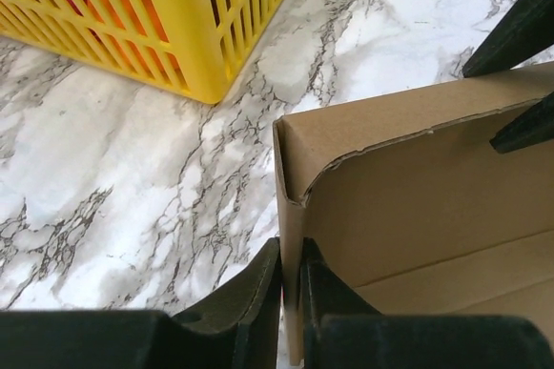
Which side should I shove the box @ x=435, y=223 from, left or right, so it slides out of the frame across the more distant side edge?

right

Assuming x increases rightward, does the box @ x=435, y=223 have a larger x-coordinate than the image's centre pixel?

yes

